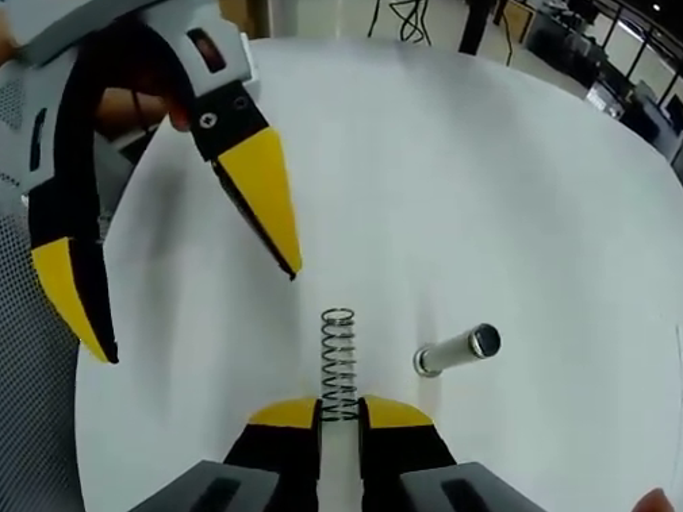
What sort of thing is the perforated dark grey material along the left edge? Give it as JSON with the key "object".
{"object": "mesh chair"}
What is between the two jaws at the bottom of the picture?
A coiled metal spring
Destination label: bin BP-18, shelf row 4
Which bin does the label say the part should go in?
Bin BP-18
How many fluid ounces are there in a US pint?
There are 16 US fluid ounces in a US pint.
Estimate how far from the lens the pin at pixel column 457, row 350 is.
Roughly 3.5 inches
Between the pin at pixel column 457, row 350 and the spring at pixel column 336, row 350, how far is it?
Roughly 2.4 inches
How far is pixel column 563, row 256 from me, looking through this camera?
Roughly 6.6 inches
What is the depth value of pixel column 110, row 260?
Roughly 5.8 inches
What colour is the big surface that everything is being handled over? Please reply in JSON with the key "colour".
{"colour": "white"}
